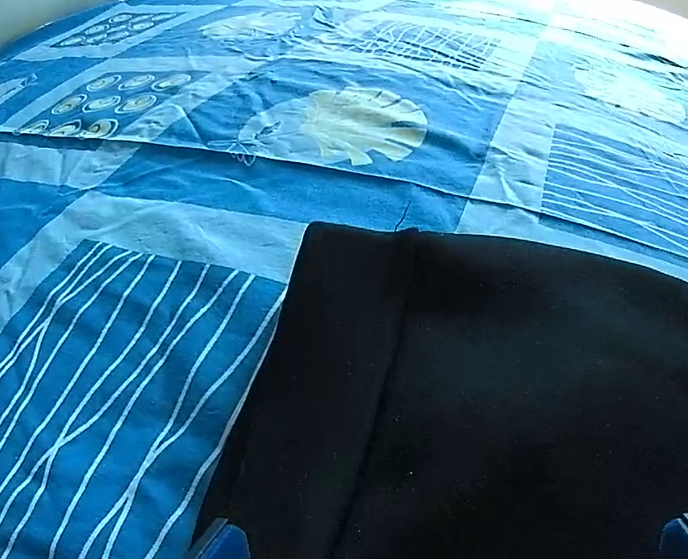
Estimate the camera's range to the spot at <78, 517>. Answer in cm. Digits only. 14.1
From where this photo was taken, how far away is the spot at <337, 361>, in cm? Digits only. 16.0
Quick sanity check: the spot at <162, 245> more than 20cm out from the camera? yes
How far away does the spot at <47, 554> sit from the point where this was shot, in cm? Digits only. 13.0
